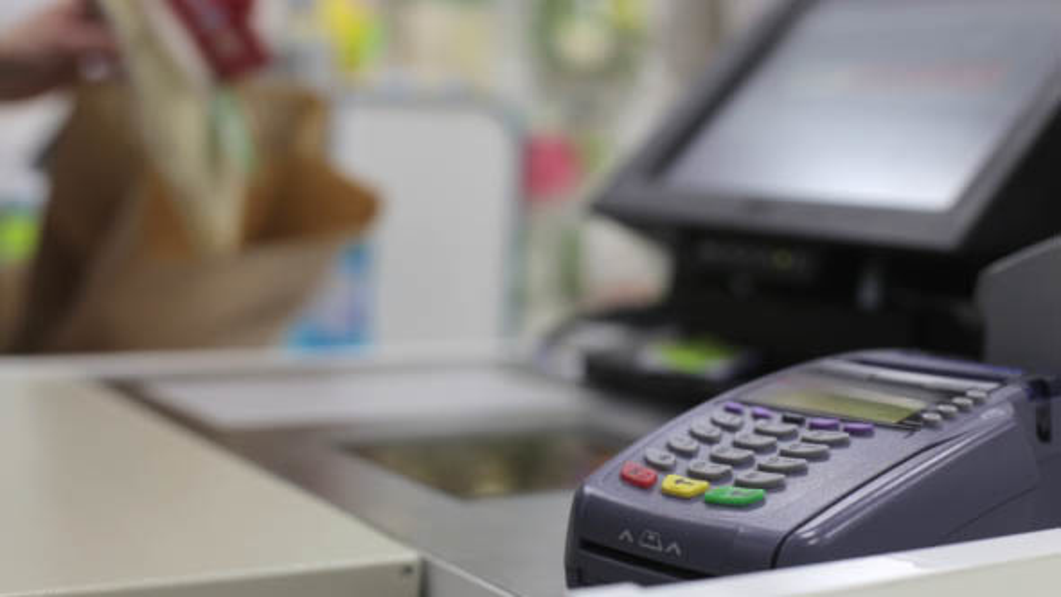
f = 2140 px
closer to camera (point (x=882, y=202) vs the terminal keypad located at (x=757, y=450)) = the terminal keypad located at (x=757, y=450)
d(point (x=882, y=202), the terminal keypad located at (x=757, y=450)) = 10 in
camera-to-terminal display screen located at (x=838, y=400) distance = 24 in
